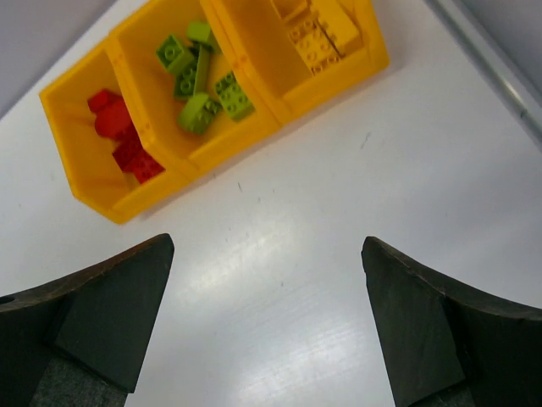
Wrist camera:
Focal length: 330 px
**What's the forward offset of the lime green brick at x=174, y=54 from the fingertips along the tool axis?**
278 mm

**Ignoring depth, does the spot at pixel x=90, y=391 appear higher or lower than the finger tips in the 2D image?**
lower

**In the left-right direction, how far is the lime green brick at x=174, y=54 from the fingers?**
112 mm to the left

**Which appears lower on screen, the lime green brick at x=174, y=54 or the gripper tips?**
the gripper tips

